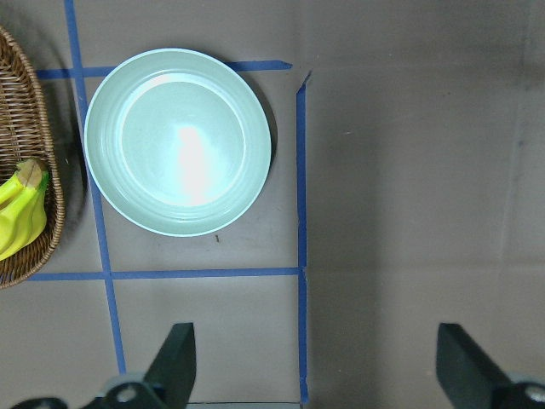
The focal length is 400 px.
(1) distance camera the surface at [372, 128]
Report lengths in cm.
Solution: Roughly 44.3 centimetres.
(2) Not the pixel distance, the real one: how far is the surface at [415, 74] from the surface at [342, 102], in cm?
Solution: Looks like 8.3 centimetres.
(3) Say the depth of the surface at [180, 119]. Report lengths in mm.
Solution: About 439 millimetres from the camera.
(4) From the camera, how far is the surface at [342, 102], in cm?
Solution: I'd estimate 43.6 centimetres.
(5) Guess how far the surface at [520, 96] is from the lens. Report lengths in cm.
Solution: 43.2 centimetres from the camera.
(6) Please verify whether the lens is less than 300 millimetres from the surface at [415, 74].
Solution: nope
